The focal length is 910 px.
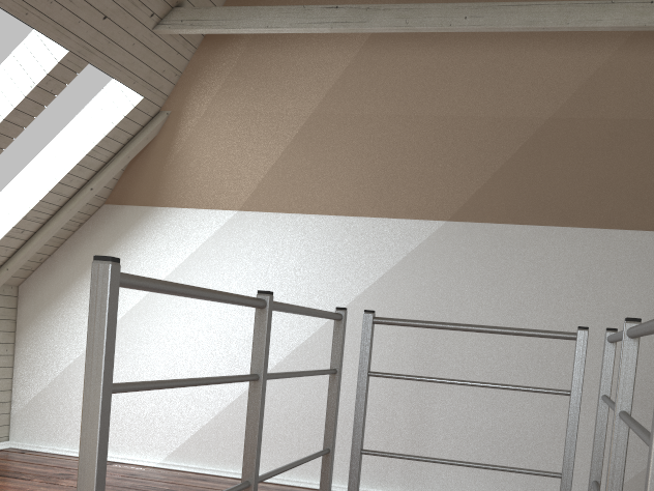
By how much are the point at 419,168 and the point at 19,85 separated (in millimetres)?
1699

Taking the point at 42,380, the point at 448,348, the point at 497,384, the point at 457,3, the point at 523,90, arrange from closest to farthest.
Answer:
the point at 497,384 → the point at 457,3 → the point at 523,90 → the point at 448,348 → the point at 42,380

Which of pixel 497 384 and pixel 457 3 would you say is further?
pixel 457 3

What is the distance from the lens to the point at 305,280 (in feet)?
14.3

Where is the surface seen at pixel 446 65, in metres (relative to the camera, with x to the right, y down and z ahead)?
(0.48, -0.71, 3.89)

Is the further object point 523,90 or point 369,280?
point 369,280

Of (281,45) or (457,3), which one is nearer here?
(457,3)

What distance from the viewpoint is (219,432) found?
438cm

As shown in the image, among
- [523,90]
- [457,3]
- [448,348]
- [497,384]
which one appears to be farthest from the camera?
[448,348]

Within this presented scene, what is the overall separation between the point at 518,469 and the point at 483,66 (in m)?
1.79

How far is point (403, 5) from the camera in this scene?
11.6 feet

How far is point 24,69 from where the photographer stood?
3.57m

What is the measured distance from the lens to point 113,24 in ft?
11.7

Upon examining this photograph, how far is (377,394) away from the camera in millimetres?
4218

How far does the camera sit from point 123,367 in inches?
179

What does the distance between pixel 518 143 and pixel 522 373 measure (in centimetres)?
99

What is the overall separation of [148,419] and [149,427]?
42 millimetres

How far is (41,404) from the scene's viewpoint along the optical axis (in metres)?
4.64

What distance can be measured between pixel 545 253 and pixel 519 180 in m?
0.34

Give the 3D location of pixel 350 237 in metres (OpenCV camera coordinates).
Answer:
(0.11, -0.03, 4.33)

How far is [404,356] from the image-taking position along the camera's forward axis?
421cm

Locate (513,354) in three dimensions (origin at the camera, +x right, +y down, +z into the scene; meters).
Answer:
(0.84, 0.49, 4.09)

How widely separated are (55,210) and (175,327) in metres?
0.79
